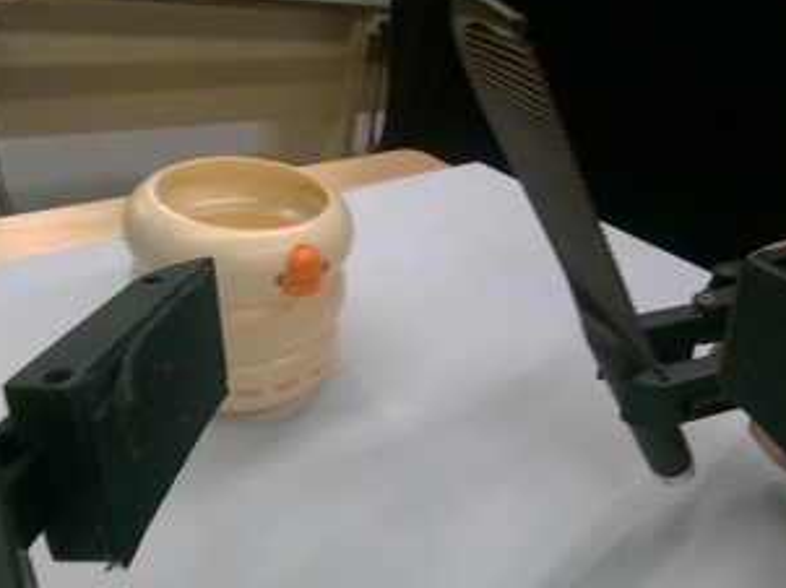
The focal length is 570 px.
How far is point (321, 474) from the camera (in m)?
0.255
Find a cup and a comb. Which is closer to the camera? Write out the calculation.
Cup: pixel (240, 277), depth ≈ 22.8 cm
Comb: pixel (540, 183), depth ≈ 15.7 cm
Comparison: 15.7 < 22.8
Closer to the camera: comb
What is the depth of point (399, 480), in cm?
26.0
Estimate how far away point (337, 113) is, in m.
1.880
